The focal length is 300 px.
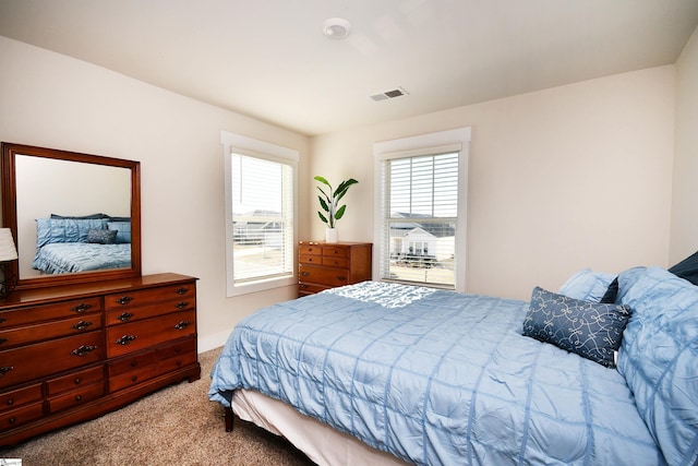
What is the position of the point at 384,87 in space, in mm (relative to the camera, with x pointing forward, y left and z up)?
(2838, -334, 1365)

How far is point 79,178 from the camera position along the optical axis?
2.38 metres

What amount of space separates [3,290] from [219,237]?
64.9 inches

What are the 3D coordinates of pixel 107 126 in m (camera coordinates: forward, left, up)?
(2.54, 2.04, 0.90)

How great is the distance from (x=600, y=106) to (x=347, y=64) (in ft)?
7.36

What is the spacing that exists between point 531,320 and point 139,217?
3067 millimetres

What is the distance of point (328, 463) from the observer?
1469 millimetres

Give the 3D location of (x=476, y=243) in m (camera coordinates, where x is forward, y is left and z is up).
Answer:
(3.26, -1.38, -0.12)

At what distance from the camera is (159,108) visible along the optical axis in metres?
2.85

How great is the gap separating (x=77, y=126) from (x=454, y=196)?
3.52 meters

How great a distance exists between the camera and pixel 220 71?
253 cm

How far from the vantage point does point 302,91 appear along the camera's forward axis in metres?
2.91

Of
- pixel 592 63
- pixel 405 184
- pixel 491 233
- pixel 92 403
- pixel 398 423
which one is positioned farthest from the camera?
pixel 405 184

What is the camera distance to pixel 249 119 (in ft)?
11.8

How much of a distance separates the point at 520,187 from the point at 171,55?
10.7 ft

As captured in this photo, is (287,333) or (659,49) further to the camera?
(659,49)

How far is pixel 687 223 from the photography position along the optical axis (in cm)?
211

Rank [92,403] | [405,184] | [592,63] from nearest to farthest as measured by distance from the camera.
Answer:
[92,403]
[592,63]
[405,184]

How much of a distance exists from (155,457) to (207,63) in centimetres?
271

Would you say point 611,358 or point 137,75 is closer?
point 611,358

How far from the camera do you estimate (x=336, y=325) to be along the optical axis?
5.54ft

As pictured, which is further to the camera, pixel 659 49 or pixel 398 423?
pixel 659 49

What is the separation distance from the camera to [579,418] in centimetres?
95
